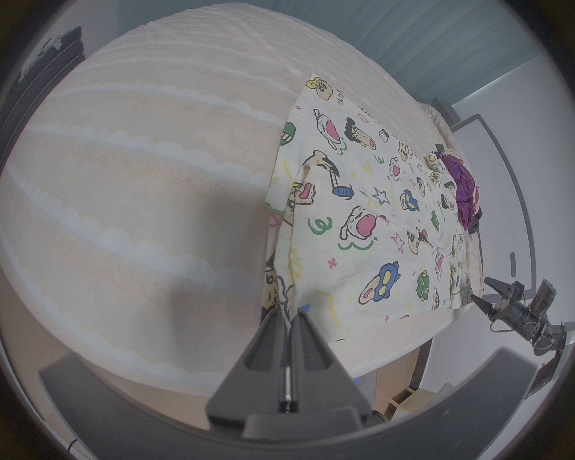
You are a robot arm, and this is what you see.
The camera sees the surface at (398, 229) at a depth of 15.2 cm.
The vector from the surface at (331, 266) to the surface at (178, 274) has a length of 10.2 cm.
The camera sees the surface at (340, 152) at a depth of 16.3 cm.
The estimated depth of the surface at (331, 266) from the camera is 10.8 cm.
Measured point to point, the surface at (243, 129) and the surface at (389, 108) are 46.5 cm apart.
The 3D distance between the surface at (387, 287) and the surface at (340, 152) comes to 15.3 cm.
